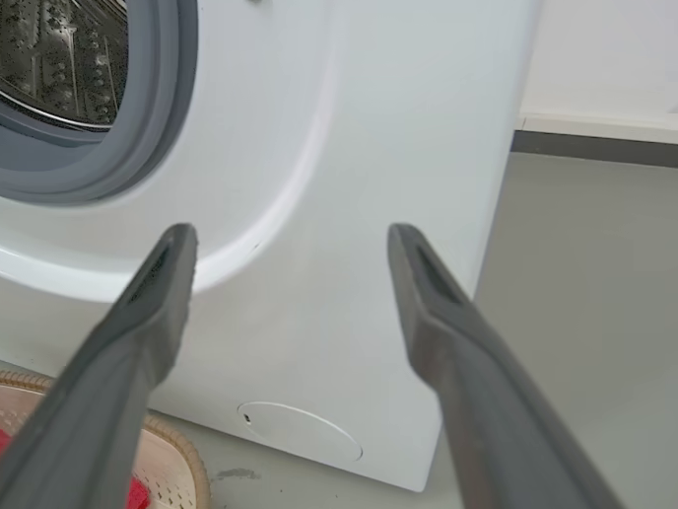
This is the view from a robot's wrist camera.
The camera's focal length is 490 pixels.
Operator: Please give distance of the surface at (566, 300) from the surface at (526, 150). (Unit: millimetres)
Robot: 315 millimetres
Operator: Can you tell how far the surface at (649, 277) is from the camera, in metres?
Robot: 0.662 metres
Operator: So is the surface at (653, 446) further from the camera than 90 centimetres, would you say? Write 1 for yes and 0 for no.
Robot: 0
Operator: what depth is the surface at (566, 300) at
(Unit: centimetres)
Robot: 64.4 centimetres
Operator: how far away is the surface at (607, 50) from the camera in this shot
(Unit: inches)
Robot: 27.8 inches
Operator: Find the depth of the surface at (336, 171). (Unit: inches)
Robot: 8.4 inches
